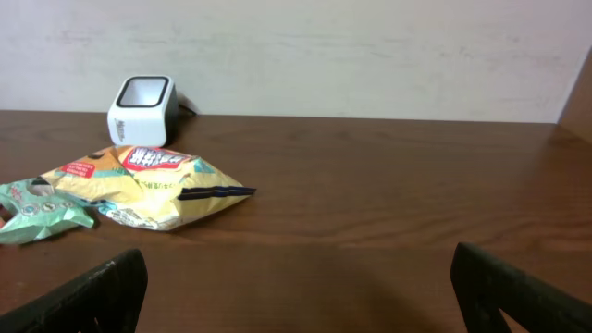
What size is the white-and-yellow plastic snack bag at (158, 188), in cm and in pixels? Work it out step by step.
True span ≈ 22.6 cm
Opposite edges: (46, 173), (239, 200)
Apparent span = √((239 - 46)² + (200 - 173)²) = 195 px
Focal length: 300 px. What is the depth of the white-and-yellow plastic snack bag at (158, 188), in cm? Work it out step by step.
Depth = focal length · true span / apparent span = 300 · 22.6 / 195 = 34.8 cm
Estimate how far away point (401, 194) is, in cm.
40.0
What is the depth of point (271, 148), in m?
0.50
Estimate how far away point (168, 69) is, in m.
0.57
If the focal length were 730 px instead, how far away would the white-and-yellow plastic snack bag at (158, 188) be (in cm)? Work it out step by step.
Depth = focal length · true span / apparent span = 730 · 22.6 / 195 = 84.6 cm
